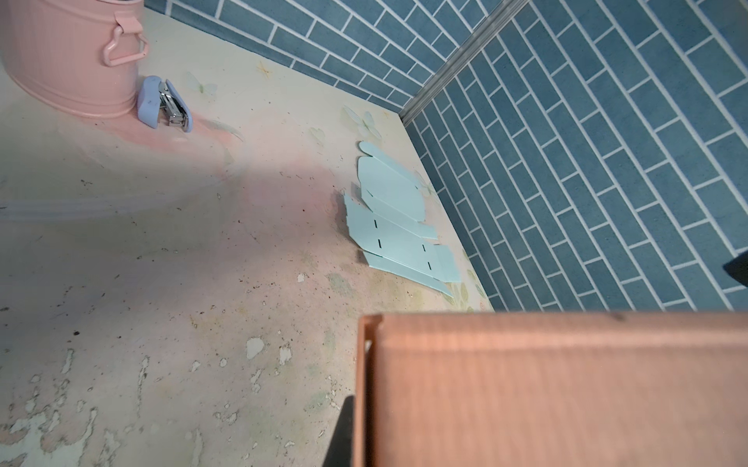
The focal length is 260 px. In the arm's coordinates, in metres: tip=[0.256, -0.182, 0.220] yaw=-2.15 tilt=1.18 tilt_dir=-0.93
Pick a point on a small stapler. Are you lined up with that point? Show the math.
Small stapler: at (159, 96)
Spot straight below the gripper: (203, 430)
Offset right in the image: about -0.144 m
Offset up in the image: about 0.302 m
Image right, in the arm's axes = (cos(yaw), sin(yaw)) = (cos(-2.15), sin(-2.15)) = (-0.547, -0.837)
Image up, in the arm's axes = (-sin(yaw), cos(yaw)) = (0.837, -0.547)
Move = offset right * image right + offset up * image up = -0.144 * (-0.547, -0.837) + 0.302 * (0.837, -0.547) = (0.332, -0.045) m
Target = tip + move = (0.256, -0.182) + (0.332, -0.045) = (0.588, -0.227) m
Length of the move = sqrt(0.332^2 + (-0.045)^2) = 0.335 m
Lined up (within 0.02 m)? 0.335 >= 0.02, so no
